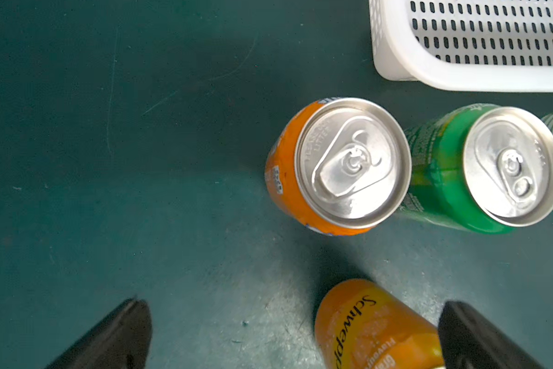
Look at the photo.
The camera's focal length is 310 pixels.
How much more must the gripper move forward for its fingers to be level with the white basket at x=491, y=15? Use a full sentence.
Ignoring sideways offset, the white basket is ahead of the fingertips along the gripper's axis by 245 mm.
what in-plane offset gets the end effector aligned with the white basket in the wrist cam view
Use a full sentence.
The alignment correction needed for the white basket in the gripper frame is 183 mm to the right and 58 mm up.
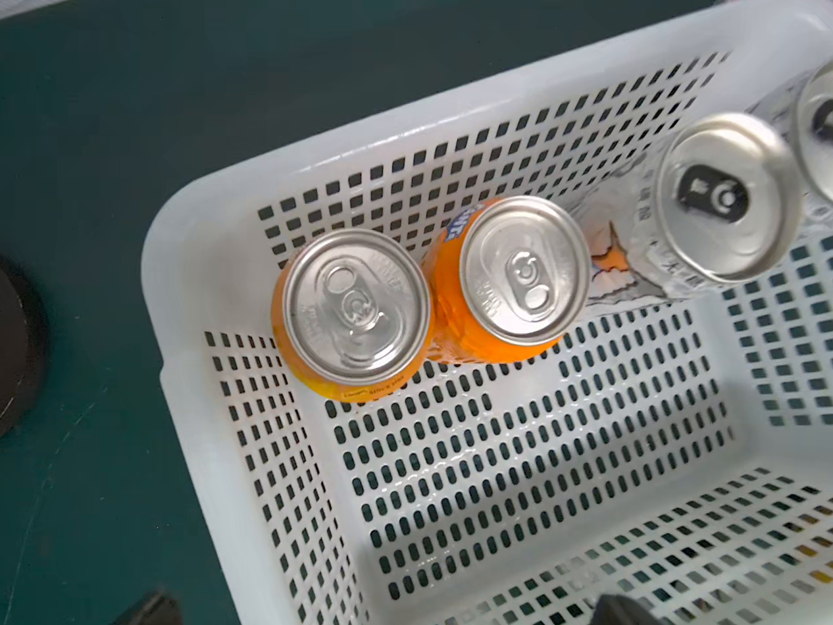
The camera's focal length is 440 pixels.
How much more must the gripper move forward for its fingers to be level with the white basket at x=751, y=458? Use a full sentence.
Ignoring sideways offset, the white basket is ahead of the fingertips along the gripper's axis by 176 mm.
